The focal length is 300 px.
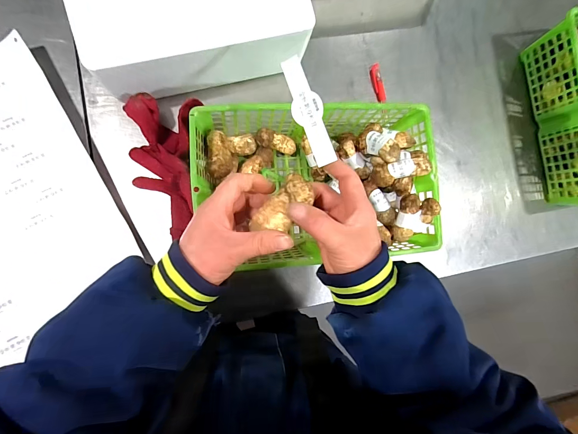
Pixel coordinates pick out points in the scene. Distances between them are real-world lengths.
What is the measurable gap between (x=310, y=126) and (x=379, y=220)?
20.6 centimetres

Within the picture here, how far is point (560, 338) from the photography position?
1395 millimetres

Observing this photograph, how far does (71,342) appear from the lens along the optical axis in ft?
0.683

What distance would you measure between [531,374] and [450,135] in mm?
1409

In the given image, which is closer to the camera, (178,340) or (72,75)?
(178,340)

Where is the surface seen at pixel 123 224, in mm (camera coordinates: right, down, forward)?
(-251, 11, 446)

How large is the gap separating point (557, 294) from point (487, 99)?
52.02 inches

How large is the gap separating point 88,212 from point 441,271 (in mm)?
621

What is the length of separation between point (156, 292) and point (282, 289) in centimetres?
29.0

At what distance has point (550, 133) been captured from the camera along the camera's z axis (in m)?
0.551

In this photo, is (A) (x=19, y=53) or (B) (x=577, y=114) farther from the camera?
(B) (x=577, y=114)

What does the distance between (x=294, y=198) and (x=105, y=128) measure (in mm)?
389

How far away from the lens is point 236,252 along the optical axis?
0.834 ft

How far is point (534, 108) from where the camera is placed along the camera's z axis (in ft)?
1.864

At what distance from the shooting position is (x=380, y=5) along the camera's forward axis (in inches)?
20.90

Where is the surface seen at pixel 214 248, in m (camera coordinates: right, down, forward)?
(-0.063, 0.027, 0.250)

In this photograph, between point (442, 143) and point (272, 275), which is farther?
point (442, 143)

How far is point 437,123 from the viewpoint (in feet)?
1.813

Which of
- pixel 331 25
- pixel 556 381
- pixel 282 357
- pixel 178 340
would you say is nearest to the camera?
pixel 178 340

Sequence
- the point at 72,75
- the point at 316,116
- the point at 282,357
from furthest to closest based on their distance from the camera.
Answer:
the point at 72,75, the point at 282,357, the point at 316,116

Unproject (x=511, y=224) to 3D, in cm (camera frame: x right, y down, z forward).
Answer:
(42.5, 1.4, 57.7)

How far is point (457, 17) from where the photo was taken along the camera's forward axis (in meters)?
0.554

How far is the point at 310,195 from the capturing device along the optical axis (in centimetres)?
27.1
